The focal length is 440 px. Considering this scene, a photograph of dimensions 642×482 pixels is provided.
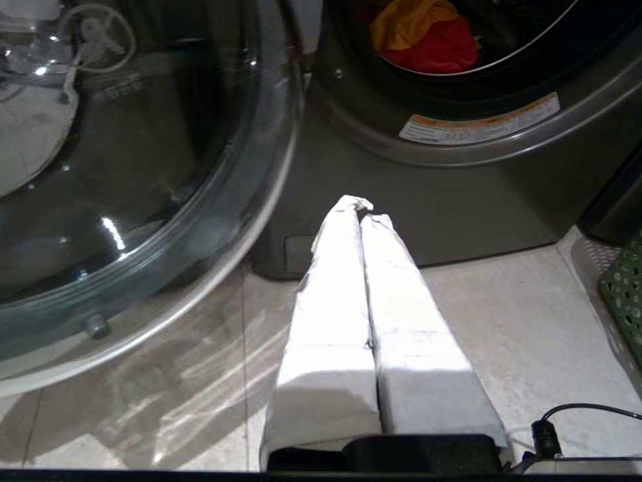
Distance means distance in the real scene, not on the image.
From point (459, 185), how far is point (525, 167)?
107 mm

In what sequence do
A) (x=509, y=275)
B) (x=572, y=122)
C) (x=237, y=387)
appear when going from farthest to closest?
(x=509, y=275), (x=237, y=387), (x=572, y=122)

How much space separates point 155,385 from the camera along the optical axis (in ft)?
2.355

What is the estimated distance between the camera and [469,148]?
65.2cm

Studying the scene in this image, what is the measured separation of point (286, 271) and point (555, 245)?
0.576 m

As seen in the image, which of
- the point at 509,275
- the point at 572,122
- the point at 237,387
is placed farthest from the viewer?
the point at 509,275

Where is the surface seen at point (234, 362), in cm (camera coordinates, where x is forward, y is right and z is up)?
(74.7, -14.9, -20.9)

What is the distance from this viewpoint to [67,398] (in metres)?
0.699

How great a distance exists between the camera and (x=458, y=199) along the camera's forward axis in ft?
2.342

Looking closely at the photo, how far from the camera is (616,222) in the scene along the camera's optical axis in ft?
2.873

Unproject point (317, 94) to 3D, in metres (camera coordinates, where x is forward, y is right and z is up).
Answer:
(0.537, -0.004, 0.180)

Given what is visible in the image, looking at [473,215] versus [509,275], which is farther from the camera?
[509,275]

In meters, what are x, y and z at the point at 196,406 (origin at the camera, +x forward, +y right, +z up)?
(0.701, -0.201, -0.267)

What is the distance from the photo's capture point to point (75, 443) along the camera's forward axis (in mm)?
659

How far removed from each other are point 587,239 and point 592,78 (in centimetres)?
43.8

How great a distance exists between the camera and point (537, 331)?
2.633 ft

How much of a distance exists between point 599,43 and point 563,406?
1.821 ft

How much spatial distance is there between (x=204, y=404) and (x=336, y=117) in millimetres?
493

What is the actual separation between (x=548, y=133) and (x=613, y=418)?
47.8 cm

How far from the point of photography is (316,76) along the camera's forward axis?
1.734 feet

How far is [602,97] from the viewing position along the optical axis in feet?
2.034

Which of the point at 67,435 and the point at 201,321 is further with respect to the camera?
the point at 201,321

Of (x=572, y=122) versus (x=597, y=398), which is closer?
(x=572, y=122)
